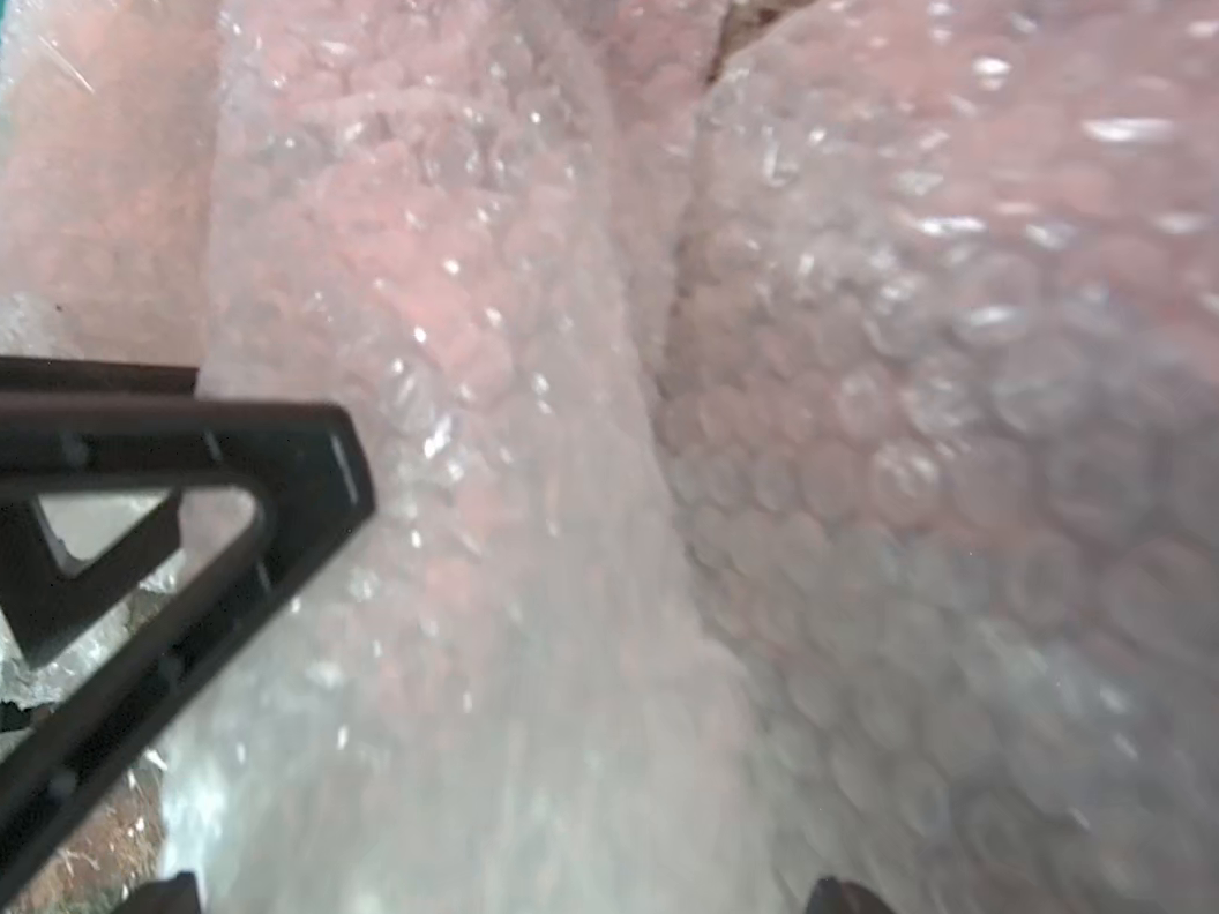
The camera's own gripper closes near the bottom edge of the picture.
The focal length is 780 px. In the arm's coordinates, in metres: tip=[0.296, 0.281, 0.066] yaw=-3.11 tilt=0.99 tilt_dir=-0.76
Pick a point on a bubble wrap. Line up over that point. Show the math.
Bubble wrap: at (1136, 424)
Where the gripper would land: (734, 827)
Offset right in the image ≈ 0.059 m
Offset up in the image ≈ 0.054 m
Image right, in the arm's axes = (cos(yaw), sin(yaw)) = (cos(-3.11), sin(-3.11)) = (-1.000, -0.032)
Image up, in the arm's axes = (-sin(yaw), cos(yaw)) = (0.032, -1.000)
Move = offset right · image right + offset up · image up = 0.059 · (-1.000, -0.032) + 0.054 · (0.032, -1.000) = (-0.057, -0.056) m
Goal = tip + move = (0.296, 0.281) + (-0.057, -0.056) = (0.239, 0.225) m
Length of the move = √((-0.057)² + (-0.056)²) = 0.080 m
Lined up to begin with (within 0.02 m)? 0.080 ≥ 0.02, so no
